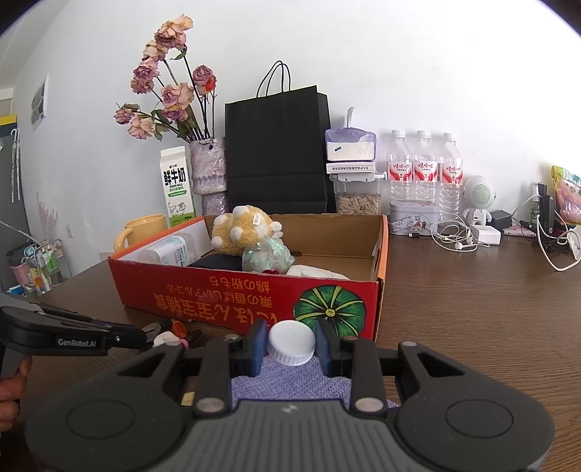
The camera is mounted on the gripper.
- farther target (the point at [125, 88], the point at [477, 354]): point at [125, 88]
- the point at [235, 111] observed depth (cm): 58
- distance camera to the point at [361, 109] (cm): 57
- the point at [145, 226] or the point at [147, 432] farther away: point at [145, 226]
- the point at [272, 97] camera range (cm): 55
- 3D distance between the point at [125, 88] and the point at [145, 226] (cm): 80
